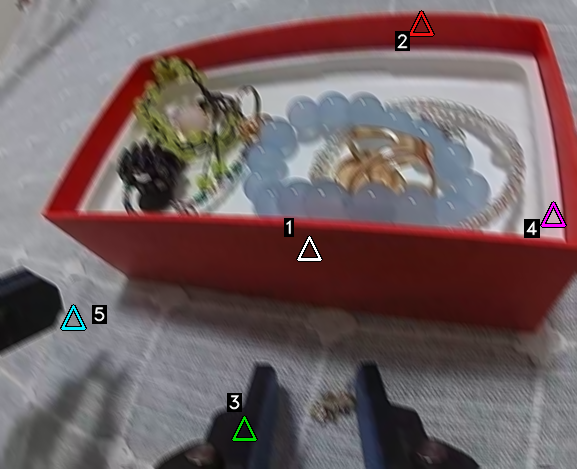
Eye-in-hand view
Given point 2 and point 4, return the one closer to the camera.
point 4
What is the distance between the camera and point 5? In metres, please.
about 0.176 m
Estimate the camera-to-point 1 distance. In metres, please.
about 0.099 m
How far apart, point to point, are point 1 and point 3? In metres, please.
about 0.047 m
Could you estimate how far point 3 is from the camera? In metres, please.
about 0.087 m
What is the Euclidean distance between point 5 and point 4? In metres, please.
about 0.203 m
